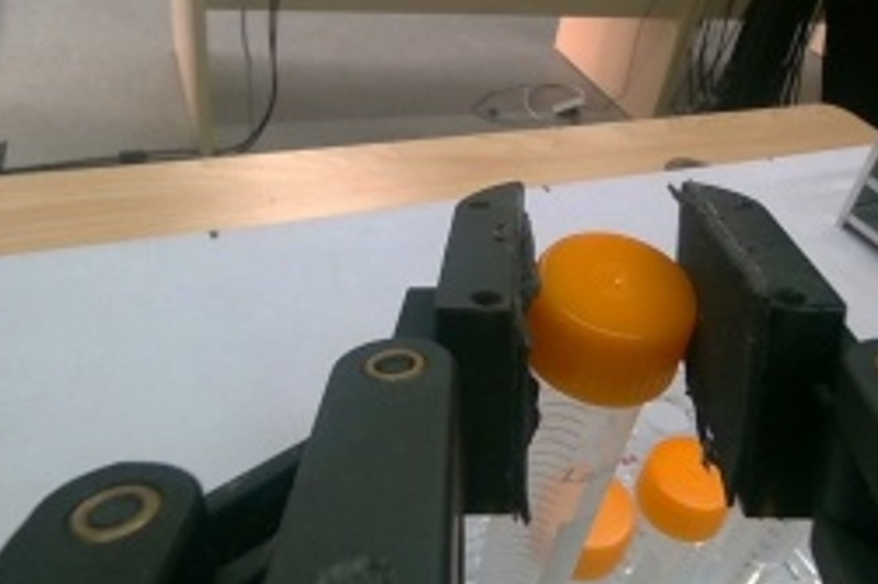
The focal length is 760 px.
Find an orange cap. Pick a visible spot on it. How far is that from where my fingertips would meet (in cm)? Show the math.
Where the fingertips would meet: at (591, 251), depth ≈ 11.2 cm
Orange cap: at (680, 494), depth ≈ 16.3 cm
Forward = object depth - fingertip depth = 16.3 - 11.2 = 5.1 cm
Right of the fingertips ≈ 2.4 cm
Down from the fingertips ≈ 5.3 cm
Straight-line distance = √(forward² + right² + down²) = √(5.1² + 2.4² + 5.3²) = 7.7 cm
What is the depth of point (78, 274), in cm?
34.5
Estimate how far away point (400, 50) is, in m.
2.318
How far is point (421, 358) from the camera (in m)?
0.073
